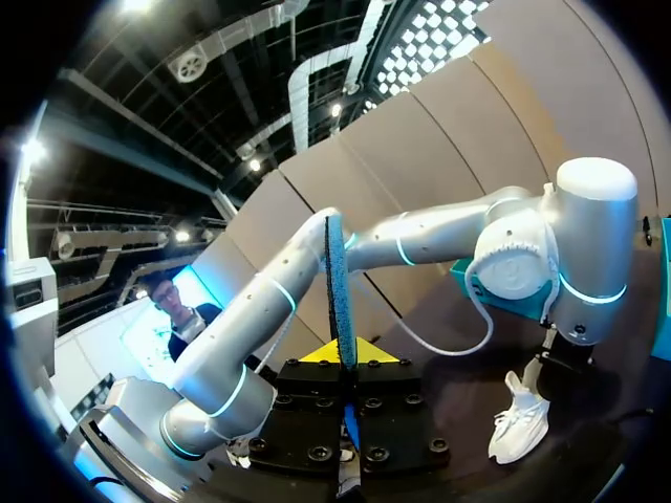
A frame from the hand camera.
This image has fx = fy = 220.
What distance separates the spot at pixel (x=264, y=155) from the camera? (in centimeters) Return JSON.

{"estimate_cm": 568.4}

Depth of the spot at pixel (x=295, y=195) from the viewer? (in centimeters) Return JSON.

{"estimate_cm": 157.7}

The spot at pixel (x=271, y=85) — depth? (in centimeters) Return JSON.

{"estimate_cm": 396.6}

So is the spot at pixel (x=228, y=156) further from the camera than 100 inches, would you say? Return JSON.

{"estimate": true}

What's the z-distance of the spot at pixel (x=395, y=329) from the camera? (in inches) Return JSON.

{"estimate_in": 37.4}

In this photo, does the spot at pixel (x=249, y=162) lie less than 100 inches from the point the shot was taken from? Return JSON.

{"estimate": false}

